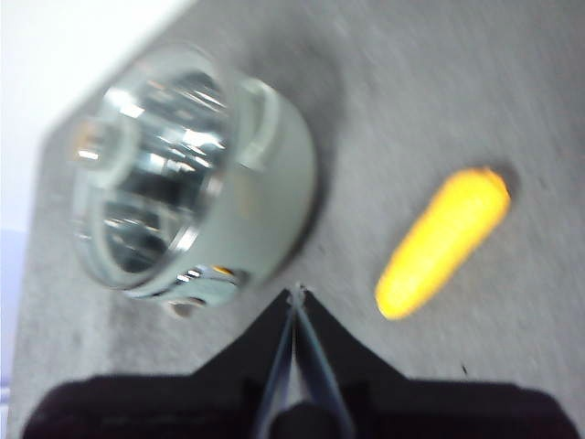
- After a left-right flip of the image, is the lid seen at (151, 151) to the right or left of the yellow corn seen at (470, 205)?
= right
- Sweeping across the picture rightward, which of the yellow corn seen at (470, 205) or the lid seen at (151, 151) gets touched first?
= the lid
